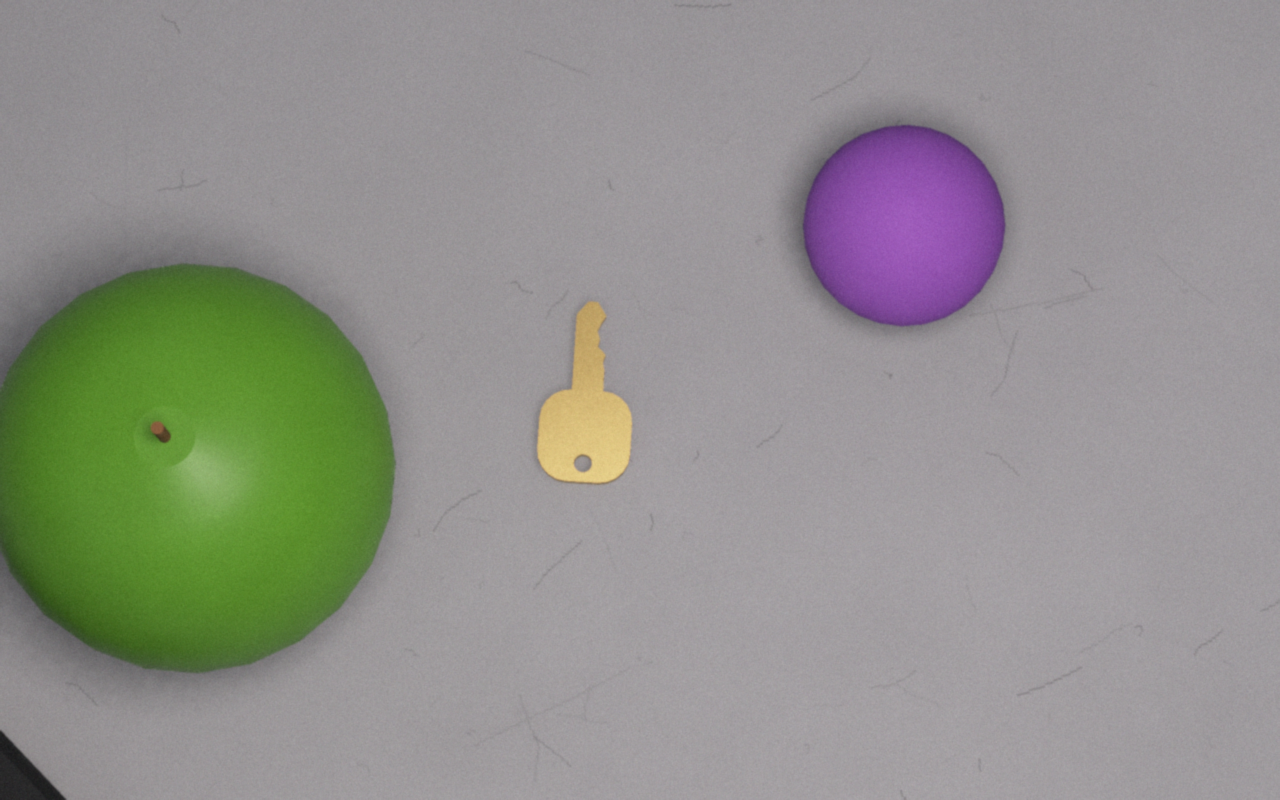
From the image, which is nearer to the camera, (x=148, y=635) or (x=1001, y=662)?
(x=148, y=635)

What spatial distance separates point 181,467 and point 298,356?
3.4cm

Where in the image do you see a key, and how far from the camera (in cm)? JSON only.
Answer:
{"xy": [585, 415], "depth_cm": 73.5}

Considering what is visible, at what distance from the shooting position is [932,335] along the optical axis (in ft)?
2.432

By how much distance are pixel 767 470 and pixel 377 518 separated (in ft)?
0.310

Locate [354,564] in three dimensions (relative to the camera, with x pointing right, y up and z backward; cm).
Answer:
(-5.7, -3.3, -68.5)

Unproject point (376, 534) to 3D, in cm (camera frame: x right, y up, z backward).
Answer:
(-5.3, -2.7, -68.9)

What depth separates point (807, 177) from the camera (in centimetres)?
74.8

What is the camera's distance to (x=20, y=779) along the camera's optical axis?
710 millimetres

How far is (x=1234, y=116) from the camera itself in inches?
29.53

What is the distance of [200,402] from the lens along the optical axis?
66.1 cm

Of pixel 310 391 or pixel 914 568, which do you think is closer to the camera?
pixel 310 391

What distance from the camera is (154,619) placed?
2.191ft

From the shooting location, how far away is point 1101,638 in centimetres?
73.0

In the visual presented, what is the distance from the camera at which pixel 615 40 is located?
0.753 meters

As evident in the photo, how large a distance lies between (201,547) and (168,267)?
63 mm

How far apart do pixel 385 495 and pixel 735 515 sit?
85 millimetres
